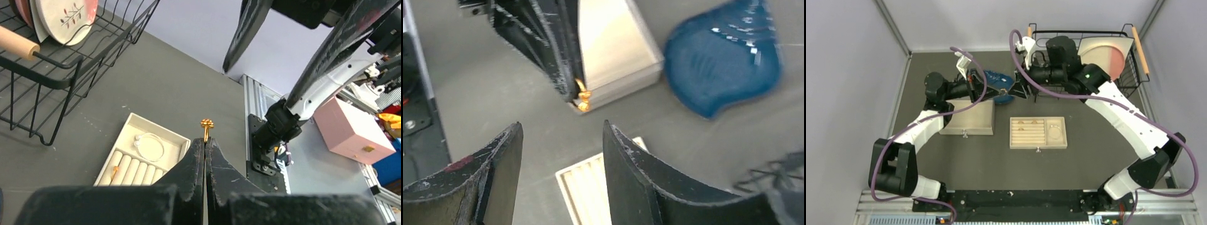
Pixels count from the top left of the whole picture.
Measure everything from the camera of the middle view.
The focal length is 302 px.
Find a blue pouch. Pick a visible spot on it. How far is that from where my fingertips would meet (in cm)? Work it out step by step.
Where the fingertips would meet: at (562, 130), depth ≈ 14.9 cm
Blue pouch: at (724, 53), depth ≈ 45.1 cm
Forward = object depth - fingertip depth = 45.1 - 14.9 = 30.2 cm
Right of the fingertips ≈ 23.7 cm
Down from the fingertips ≈ -7.6 cm
Distance = sqrt(forward^2 + right^2 + down^2) = sqrt(30.2^2 + 23.7^2 + (-7.6)^2) = 39.1 cm
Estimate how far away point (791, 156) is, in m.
0.408
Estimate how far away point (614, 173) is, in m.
0.113
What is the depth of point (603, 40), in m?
0.444
